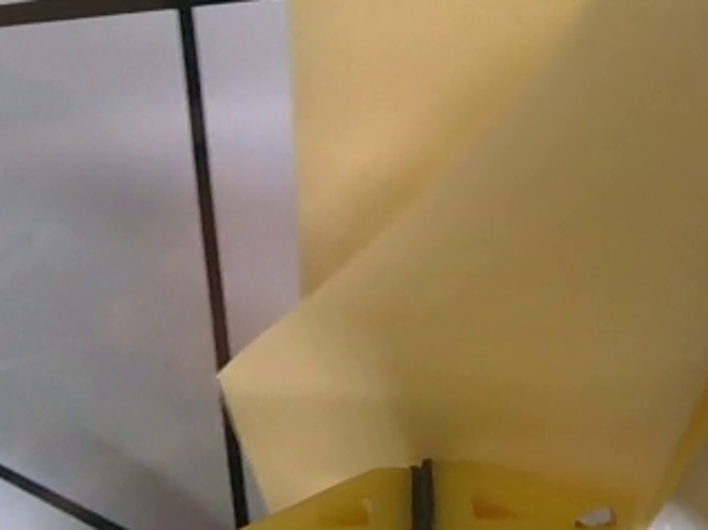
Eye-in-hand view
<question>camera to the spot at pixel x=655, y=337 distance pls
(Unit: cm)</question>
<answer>7.7 cm.</answer>
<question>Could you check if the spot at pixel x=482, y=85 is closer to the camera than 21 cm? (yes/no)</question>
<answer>Yes.</answer>
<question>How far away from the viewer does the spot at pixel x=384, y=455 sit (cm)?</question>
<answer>10.2 cm.</answer>
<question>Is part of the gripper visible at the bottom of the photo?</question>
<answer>Yes, part of the gripper is visible at the bottom.</answer>
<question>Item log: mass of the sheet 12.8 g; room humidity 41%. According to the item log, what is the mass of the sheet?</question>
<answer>The log gives the sheet's mass as 12.8 g.</answer>
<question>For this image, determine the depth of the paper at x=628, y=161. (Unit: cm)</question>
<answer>7.4 cm.</answer>
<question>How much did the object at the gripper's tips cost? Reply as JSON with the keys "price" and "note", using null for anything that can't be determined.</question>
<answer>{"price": null, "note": "The price can't be told from the photo."}</answer>
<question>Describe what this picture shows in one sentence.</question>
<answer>A large pale yellow sheet, seemingly folded over, is at the tips of a yellow gripper above a whitish surface crossed by dark lines.</answer>
